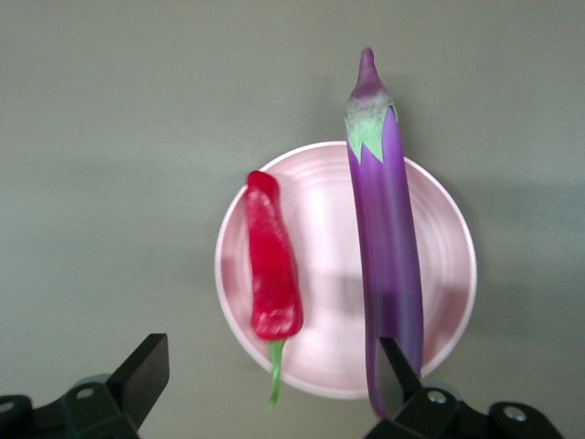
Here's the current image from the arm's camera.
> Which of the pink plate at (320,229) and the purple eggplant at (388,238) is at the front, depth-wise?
purple eggplant
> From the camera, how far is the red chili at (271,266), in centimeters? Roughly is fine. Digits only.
27
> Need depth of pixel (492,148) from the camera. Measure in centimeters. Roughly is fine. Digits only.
27
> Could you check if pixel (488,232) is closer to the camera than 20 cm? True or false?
false
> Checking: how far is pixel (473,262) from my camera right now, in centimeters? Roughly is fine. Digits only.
25
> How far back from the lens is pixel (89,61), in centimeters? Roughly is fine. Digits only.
33
